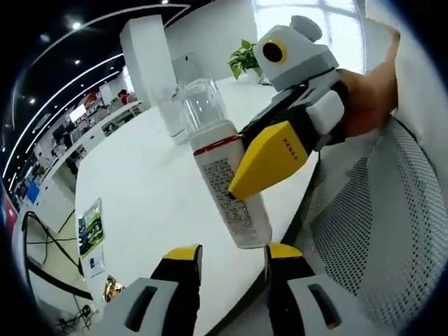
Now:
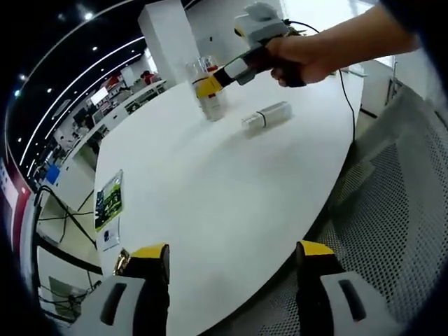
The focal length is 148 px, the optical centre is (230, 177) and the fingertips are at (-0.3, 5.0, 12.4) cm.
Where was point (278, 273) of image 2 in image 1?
[255, 284]
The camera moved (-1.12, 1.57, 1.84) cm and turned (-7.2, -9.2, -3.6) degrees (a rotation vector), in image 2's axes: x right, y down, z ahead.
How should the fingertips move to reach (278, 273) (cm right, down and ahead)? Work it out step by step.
Match in image 1: (255, 284)
Lens distortion: too large to triangulate
Depth ≈ 13.0 cm
Right of the camera ≈ 5.1 cm
Down from the camera ≈ 10.4 cm
Offset = (right, down, depth) - fingertips = (5.1, 10.4, 13.0) - (-0.3, 5.0, 12.4) = (5.4, 5.4, 0.6) cm
Between the fingers? no
